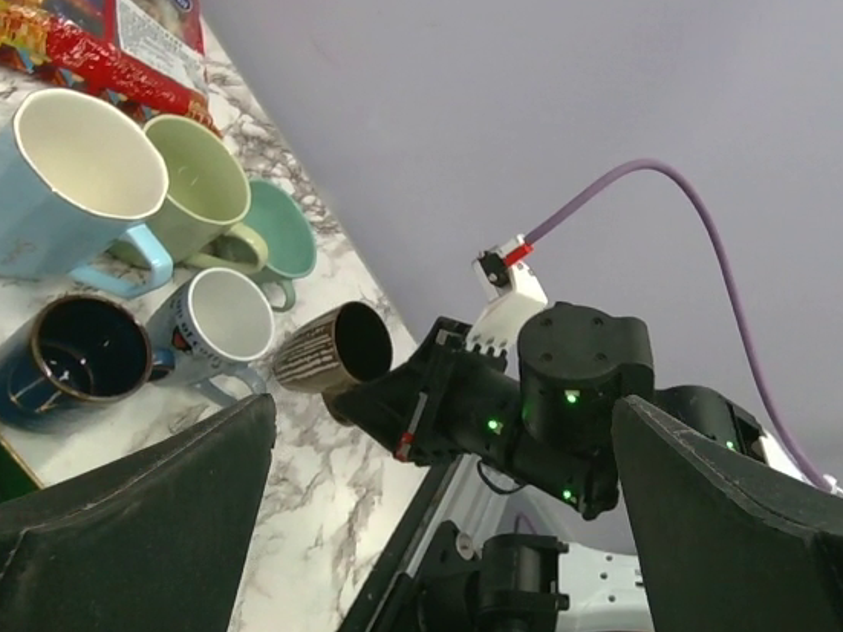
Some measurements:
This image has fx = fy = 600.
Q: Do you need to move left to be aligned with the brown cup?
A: yes
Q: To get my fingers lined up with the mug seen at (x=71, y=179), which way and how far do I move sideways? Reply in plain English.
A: Close to 9.0 inches to the left.
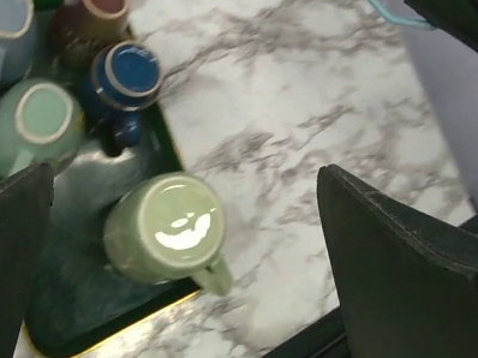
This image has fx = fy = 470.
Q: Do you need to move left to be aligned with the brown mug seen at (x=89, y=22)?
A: yes
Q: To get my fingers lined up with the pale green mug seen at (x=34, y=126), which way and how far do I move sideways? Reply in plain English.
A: Close to 4.9 inches to the left.
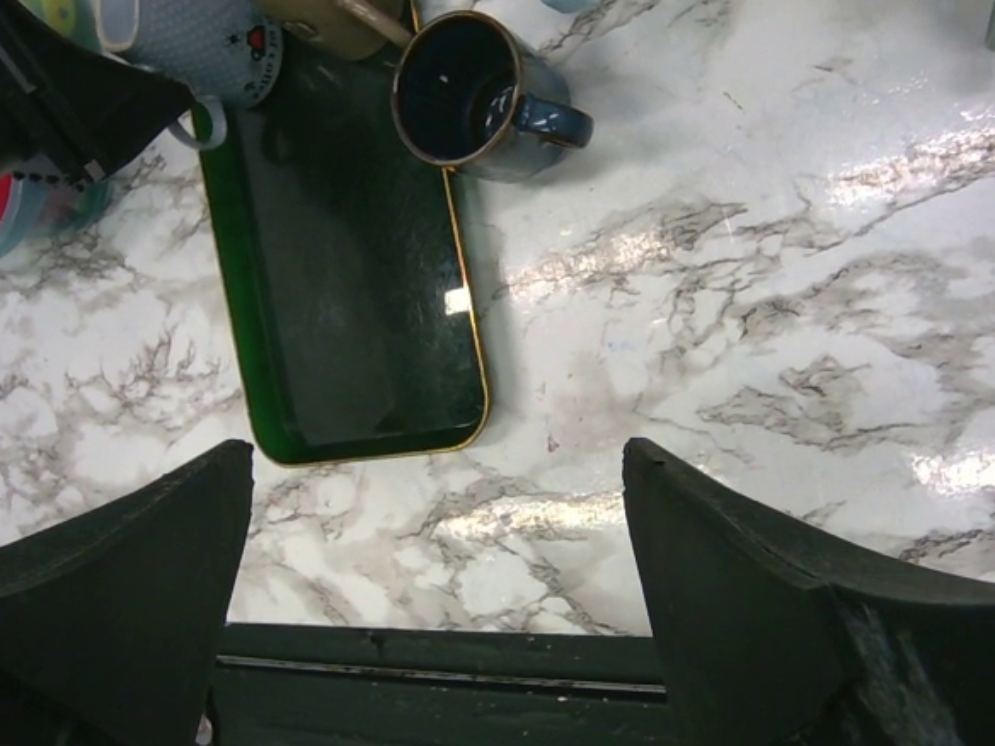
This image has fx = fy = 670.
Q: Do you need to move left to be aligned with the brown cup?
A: yes
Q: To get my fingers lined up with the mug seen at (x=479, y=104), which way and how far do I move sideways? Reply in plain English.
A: Close to 0.7 inches to the right.
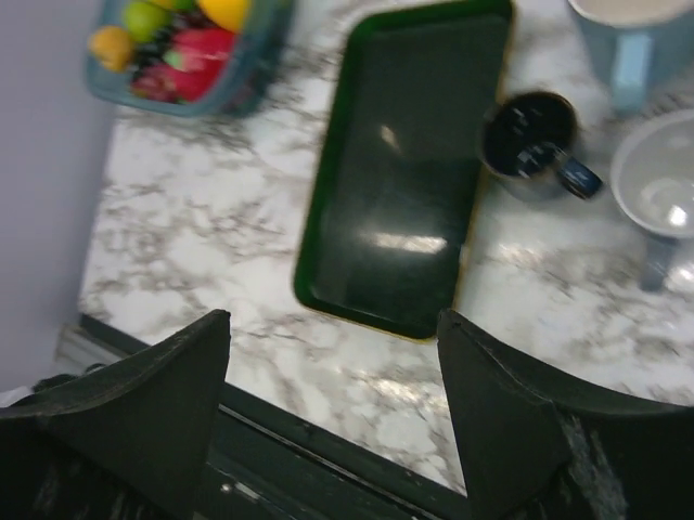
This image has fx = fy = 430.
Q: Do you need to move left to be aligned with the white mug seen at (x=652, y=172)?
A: no
